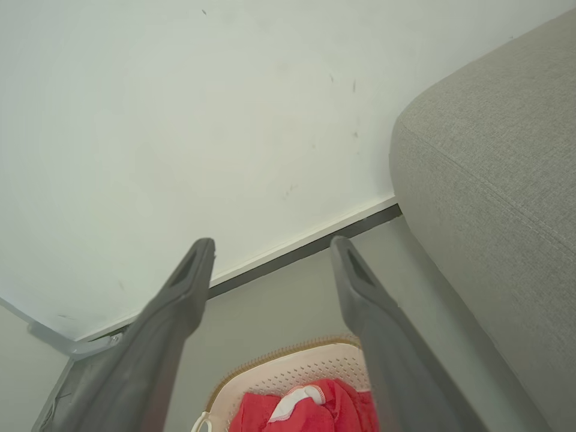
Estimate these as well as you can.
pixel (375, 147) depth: 64.7 centimetres
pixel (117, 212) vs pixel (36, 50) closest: pixel (36, 50)
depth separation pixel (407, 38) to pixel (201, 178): 12.2 centimetres
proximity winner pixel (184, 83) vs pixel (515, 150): pixel (515, 150)
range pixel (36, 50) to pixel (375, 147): 67.1 centimetres
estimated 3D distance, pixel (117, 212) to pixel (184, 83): 35.2 centimetres
